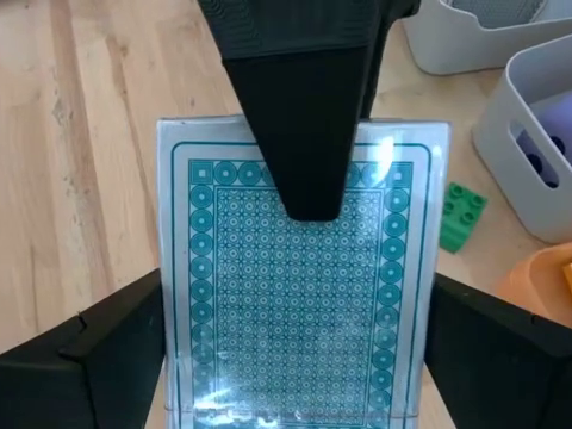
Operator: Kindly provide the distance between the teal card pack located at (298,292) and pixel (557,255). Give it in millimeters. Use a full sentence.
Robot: The direct distance between the teal card pack located at (298,292) and pixel (557,255) works out to 242 millimeters.
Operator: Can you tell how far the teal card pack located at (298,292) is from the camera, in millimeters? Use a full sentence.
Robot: Measured from the camera, the teal card pack located at (298,292) is 92 millimeters away.
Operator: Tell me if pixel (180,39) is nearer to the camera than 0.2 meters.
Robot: No.
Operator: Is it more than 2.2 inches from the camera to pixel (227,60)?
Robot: Yes.
